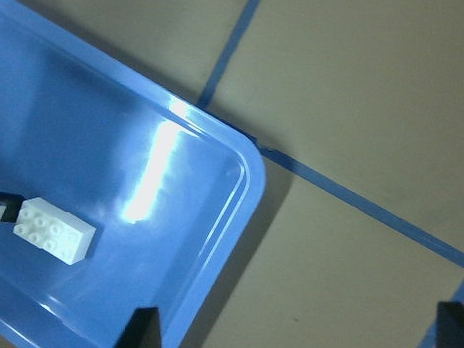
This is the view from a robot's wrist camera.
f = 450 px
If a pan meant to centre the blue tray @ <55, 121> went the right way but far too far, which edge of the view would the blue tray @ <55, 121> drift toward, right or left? Right.
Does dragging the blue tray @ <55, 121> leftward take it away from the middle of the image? Yes.
